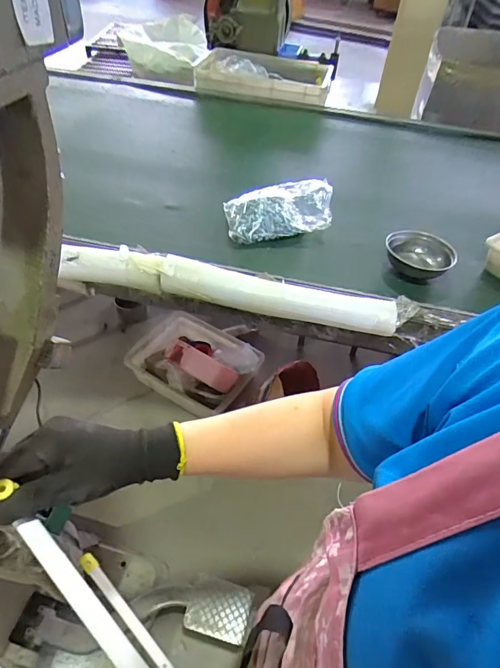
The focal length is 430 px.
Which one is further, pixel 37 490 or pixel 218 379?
pixel 218 379

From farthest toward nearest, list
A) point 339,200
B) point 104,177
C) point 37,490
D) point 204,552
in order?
point 339,200
point 204,552
point 104,177
point 37,490

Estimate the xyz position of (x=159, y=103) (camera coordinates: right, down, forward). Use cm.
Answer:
(-35.3, -89.8, 166.4)

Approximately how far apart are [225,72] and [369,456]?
6.182 feet

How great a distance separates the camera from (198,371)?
1.696 m

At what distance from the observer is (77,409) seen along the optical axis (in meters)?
1.680

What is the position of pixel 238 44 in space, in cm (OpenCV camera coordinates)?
(-5.8, -140.9, 208.3)

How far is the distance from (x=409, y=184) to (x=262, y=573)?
1366 mm

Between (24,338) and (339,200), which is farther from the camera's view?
(339,200)

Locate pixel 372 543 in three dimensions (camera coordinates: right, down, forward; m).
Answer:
(0.063, 0.108, 0.220)

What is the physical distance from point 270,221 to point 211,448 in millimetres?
789

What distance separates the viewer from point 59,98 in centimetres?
134.4

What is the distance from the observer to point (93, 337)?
2.117m

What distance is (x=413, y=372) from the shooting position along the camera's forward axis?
0.311 meters

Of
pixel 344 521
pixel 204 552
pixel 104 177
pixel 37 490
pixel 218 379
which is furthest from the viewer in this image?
pixel 218 379

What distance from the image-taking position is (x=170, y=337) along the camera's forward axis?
6.592 feet

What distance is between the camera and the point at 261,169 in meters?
1.489

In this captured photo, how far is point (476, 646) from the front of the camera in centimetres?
17.0

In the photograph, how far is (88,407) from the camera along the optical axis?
5.535 ft

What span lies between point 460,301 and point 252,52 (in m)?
1.886

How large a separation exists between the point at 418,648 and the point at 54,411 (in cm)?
166.3

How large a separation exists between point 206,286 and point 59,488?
60.9 centimetres

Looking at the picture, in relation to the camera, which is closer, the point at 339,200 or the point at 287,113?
the point at 339,200
